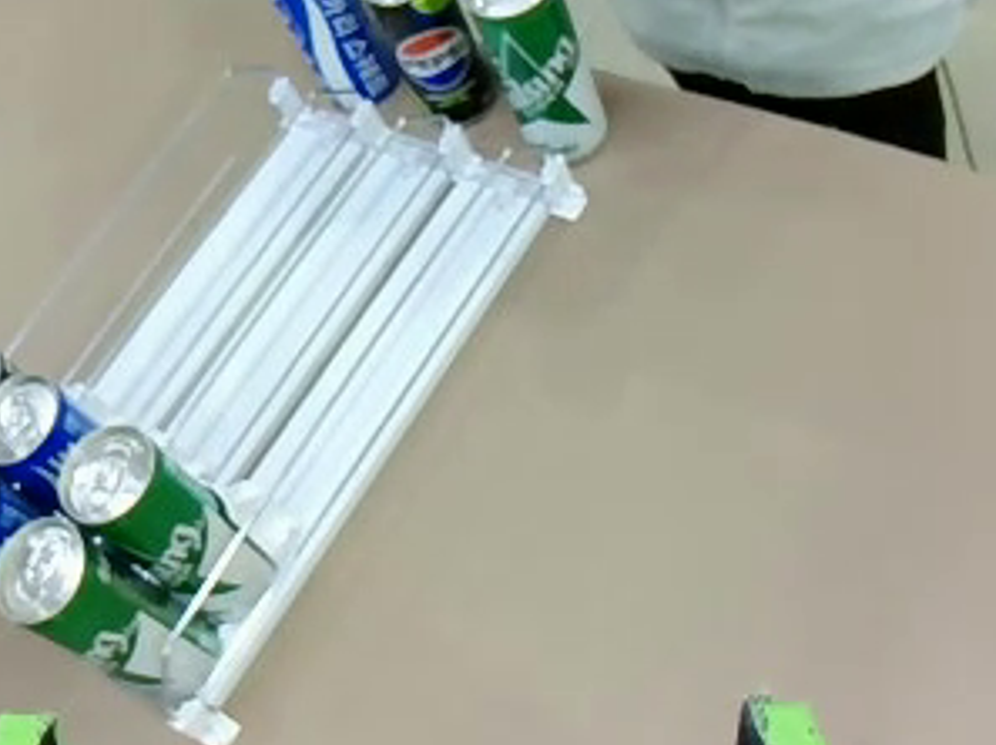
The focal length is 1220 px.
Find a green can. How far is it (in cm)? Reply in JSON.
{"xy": [119, 484], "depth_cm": 54.3}
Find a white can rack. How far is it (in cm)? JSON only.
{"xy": [306, 253], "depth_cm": 76.5}
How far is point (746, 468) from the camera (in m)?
0.595
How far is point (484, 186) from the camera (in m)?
0.739
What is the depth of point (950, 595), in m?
0.525
